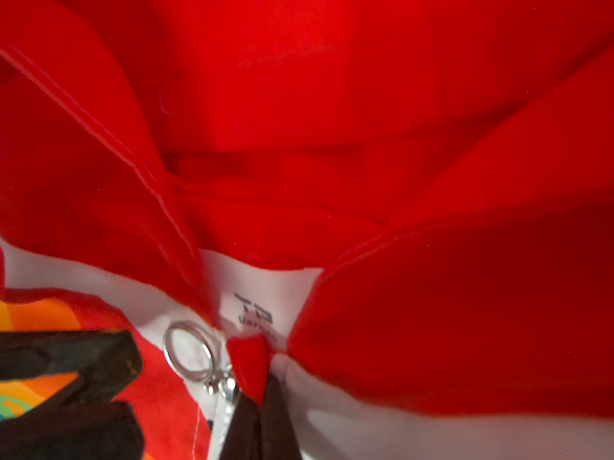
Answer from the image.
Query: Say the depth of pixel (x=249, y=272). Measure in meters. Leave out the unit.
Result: 0.097
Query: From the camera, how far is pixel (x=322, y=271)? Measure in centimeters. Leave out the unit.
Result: 8.8
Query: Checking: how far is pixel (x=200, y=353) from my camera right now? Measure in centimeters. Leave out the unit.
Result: 10.9
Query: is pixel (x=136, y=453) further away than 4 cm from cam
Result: yes
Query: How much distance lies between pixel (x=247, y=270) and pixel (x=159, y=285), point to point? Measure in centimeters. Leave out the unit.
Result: 4.0
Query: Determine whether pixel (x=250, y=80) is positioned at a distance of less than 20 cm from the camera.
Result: yes
